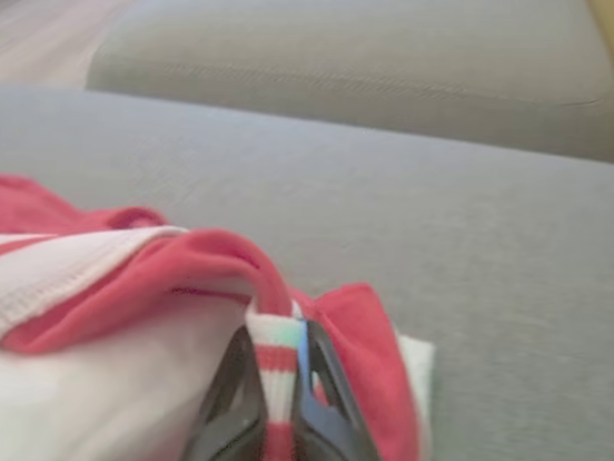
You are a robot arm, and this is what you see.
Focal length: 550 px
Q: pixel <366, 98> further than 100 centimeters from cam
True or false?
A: false
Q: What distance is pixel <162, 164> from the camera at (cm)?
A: 32.1 centimeters
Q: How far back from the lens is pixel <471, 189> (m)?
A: 0.310 meters
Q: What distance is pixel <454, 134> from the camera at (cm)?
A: 53.0 centimeters
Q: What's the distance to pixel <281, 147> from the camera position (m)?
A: 0.344 meters
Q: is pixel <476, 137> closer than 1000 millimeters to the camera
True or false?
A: true
